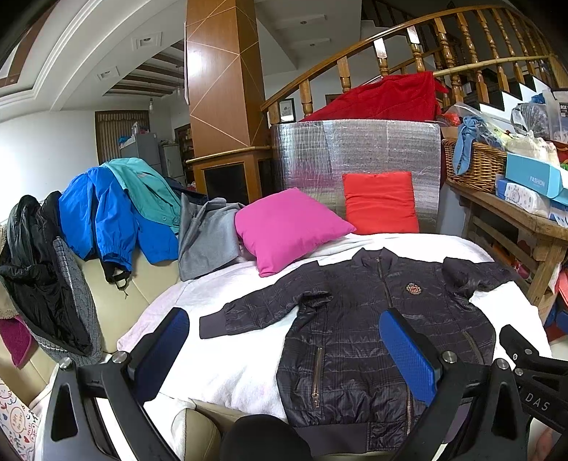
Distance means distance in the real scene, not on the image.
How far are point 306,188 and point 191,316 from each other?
99.7cm

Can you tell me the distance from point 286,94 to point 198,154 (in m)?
0.647

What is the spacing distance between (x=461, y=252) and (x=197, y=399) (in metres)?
1.018

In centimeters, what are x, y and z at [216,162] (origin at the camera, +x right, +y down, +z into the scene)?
(-37.5, -38.7, 118.2)

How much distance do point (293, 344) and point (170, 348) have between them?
38.2 cm

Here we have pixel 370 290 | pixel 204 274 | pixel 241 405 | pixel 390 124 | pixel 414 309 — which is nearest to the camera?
pixel 241 405

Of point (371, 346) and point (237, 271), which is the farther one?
point (237, 271)

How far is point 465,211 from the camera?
1066 mm

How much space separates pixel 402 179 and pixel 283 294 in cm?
96.6

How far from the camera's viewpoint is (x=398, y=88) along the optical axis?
96.5cm

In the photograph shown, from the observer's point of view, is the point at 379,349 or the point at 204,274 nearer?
the point at 379,349

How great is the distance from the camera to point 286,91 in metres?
1.178

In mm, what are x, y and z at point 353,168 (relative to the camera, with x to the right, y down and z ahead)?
(399, -360, 1207)

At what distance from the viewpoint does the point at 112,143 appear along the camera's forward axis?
10.143 ft

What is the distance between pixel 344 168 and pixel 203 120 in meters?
0.850

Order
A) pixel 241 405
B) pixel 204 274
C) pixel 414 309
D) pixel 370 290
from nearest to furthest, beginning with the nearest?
pixel 241 405 < pixel 414 309 < pixel 370 290 < pixel 204 274

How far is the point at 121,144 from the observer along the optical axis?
325.5 cm

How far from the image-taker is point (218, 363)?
41.6 cm

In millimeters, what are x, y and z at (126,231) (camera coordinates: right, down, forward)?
(-477, -4, 557)

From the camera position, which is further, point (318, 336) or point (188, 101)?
point (188, 101)

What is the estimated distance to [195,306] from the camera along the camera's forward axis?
61.8 cm

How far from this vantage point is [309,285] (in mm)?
517

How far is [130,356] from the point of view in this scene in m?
0.062
